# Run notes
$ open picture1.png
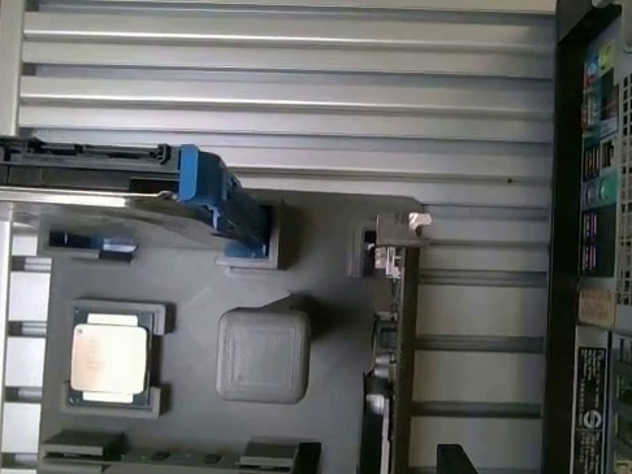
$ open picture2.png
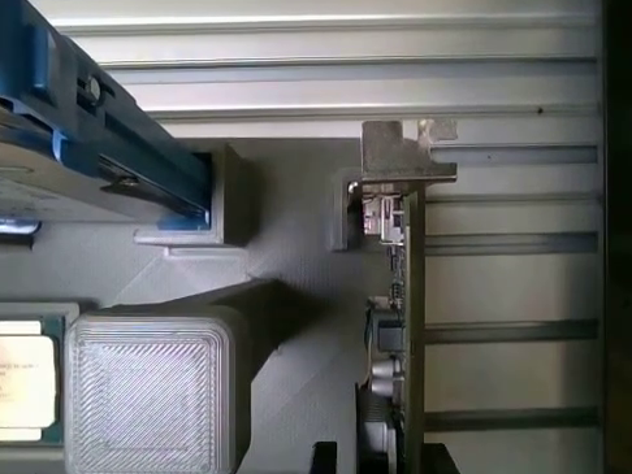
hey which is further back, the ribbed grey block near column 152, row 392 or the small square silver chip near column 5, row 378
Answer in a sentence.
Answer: The more distant is the small square silver chip.
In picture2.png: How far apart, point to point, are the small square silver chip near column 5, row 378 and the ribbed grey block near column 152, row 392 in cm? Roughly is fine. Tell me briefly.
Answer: Best guess: 17 centimeters.
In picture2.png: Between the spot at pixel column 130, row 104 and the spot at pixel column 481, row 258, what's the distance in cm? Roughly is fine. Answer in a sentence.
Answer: It's about 16 centimeters.
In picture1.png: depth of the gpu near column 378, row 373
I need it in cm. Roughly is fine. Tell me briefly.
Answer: 23 centimeters.
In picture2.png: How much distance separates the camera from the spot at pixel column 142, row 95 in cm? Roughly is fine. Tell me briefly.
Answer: Estimated at 24 centimeters.
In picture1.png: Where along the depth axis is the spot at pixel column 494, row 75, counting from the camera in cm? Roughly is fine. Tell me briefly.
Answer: About 31 centimeters from the camera.
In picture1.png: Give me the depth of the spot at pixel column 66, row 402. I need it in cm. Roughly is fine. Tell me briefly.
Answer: Somewhere near 29 centimeters.
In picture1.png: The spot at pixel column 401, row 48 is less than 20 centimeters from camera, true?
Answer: no
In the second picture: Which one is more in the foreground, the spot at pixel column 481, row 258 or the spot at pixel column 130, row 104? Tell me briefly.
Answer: Looks like the spot at pixel column 130, row 104.
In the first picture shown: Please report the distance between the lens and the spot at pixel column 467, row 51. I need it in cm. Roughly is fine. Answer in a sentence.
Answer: It's about 31 centimeters away.
